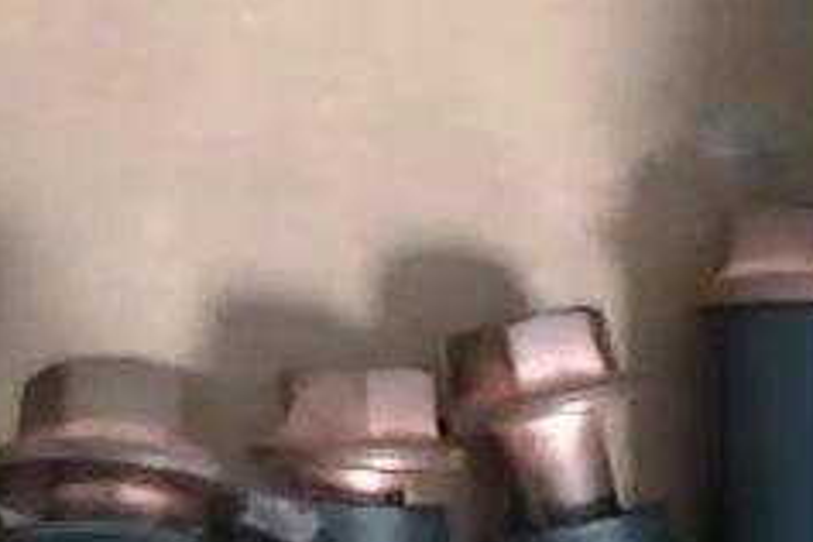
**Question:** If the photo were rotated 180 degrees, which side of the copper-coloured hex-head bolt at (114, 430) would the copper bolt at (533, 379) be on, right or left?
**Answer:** left

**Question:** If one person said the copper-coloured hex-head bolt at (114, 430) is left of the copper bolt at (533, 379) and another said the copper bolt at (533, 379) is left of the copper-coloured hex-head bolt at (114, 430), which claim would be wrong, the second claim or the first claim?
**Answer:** the second claim

